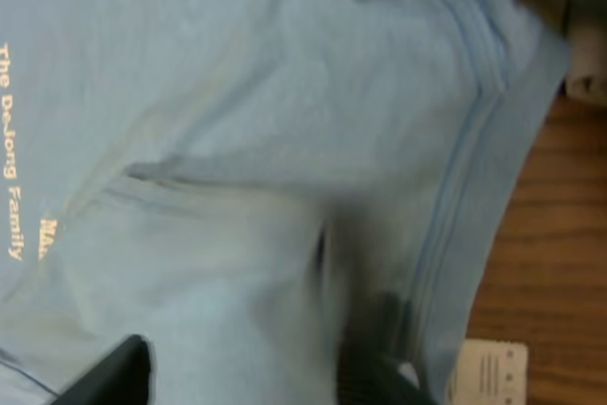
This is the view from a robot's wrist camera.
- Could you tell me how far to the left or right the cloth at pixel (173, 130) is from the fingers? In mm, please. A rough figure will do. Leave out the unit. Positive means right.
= -32
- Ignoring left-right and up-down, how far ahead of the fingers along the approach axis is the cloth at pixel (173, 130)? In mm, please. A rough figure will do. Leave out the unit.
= 119
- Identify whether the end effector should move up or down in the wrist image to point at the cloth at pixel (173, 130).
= up
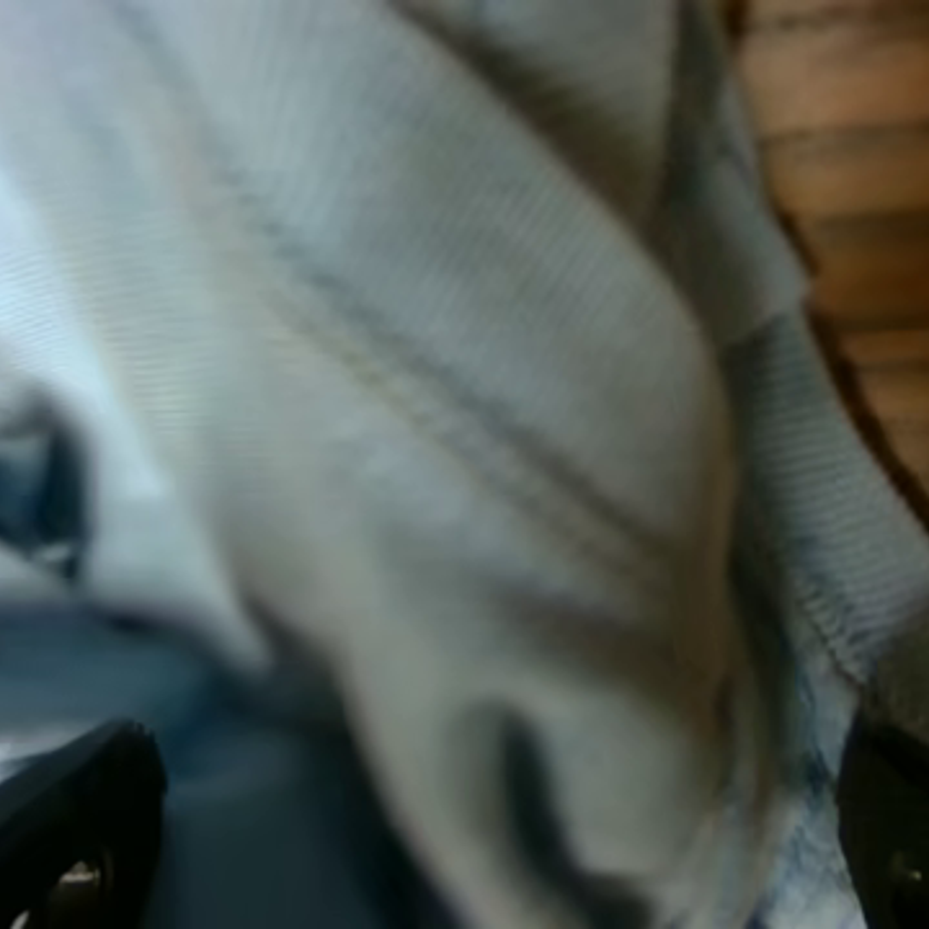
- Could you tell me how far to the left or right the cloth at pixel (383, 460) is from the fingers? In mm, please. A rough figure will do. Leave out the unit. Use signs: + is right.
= -7
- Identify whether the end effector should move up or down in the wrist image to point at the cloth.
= up
